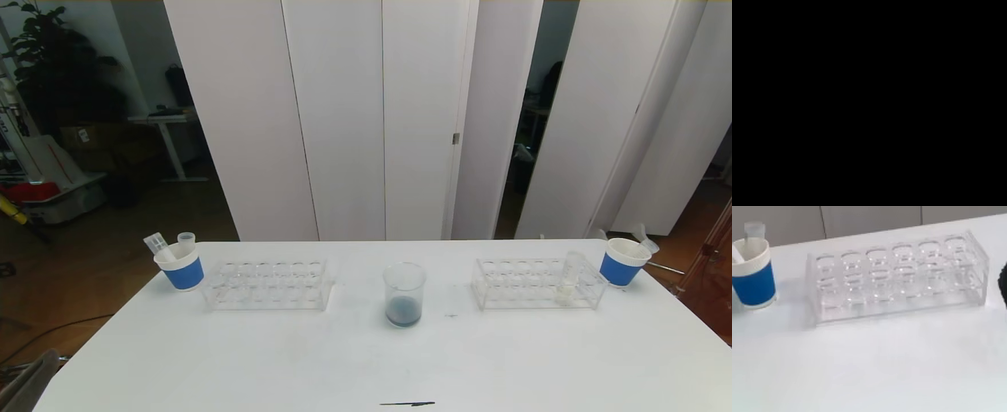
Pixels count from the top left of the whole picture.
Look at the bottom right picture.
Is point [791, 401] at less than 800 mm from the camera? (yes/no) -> yes
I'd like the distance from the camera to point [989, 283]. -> ~21.4 in
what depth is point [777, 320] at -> ~20.7 in
